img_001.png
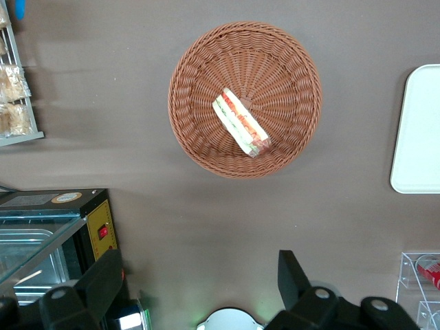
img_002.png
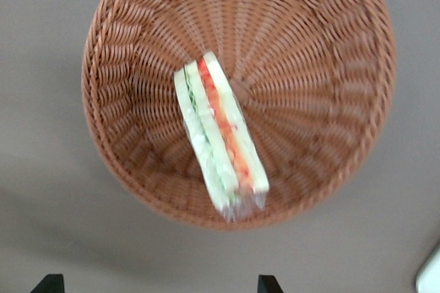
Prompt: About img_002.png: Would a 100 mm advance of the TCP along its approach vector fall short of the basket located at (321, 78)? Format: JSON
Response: {"value": true}

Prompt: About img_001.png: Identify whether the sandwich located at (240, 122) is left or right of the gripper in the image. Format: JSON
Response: {"value": "right"}

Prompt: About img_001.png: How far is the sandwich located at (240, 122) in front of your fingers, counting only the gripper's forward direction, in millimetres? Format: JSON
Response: {"value_mm": 340}

